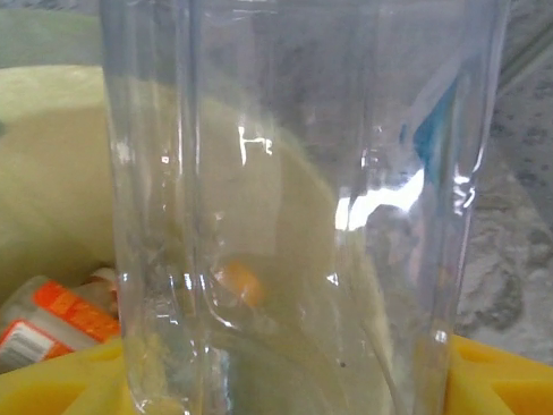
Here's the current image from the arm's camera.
<question>The spot at pixel [511, 67] to the spot at pixel [490, 295], how far, in m? Roughly is fine.</question>
<answer>0.44 metres</answer>
<question>Find the real distance, not the image one, between the spot at pixel [58, 91] and the spot at pixel [83, 155]. I need it in m. Roughly is fine.</question>
<answer>0.05 metres</answer>
<question>Of the spot at pixel [92, 239] and the spot at pixel [511, 67], which has the smaller depth?</question>
<answer>The spot at pixel [92, 239]</answer>
<question>From where this photo was taken, how far away is the spot at pixel [83, 155], in m? Roughly is fine.</question>
<answer>0.28 metres</answer>
<question>Depth estimate for the spot at pixel [58, 91], please. I need it in m. Roughly is fine.</question>
<answer>0.23 metres</answer>
<question>I want to know how far the spot at pixel [71, 149] is from the camera. I need it in m. Roughly is fine.</question>
<answer>0.27 metres</answer>
<question>Q: distance between the spot at pixel [519, 95] and the spot at pixel [71, 149], in m? Roughly is fine.</question>
<answer>0.84 metres</answer>
